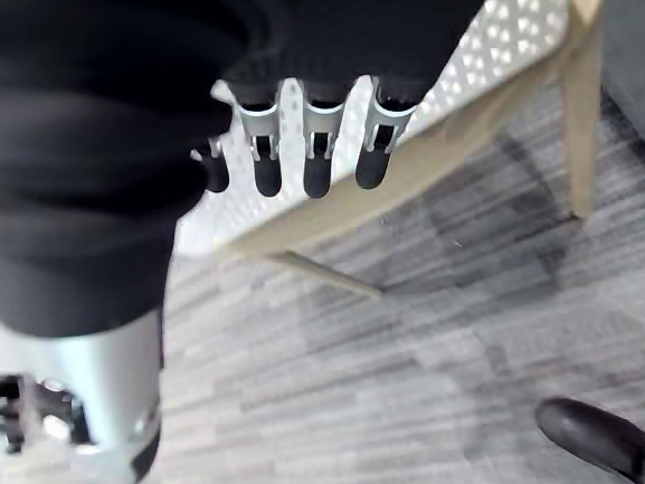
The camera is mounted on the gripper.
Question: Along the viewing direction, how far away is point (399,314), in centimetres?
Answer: 62.7 centimetres.

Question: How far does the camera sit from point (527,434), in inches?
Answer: 19.4 inches.

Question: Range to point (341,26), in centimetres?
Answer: 7.1 centimetres.

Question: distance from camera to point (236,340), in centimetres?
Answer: 87.6 centimetres.

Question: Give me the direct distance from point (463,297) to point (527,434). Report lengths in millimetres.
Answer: 209 millimetres.

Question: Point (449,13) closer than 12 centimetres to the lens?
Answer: Yes.

